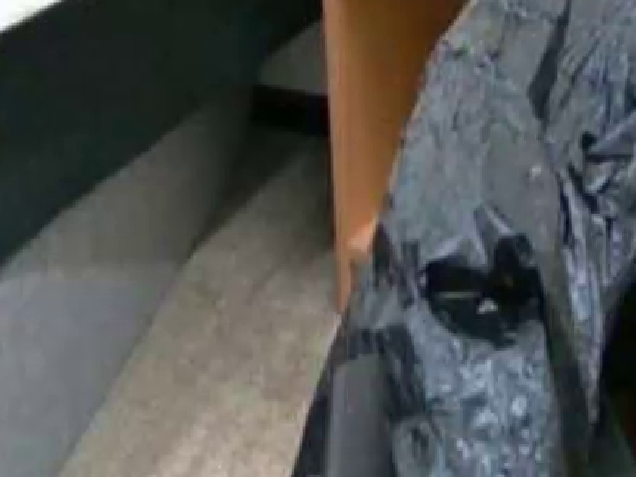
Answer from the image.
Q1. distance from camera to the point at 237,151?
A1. 1.091 meters

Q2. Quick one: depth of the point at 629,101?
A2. 0.121 meters

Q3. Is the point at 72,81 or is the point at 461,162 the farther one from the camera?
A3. the point at 72,81

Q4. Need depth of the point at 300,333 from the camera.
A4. 0.818 meters

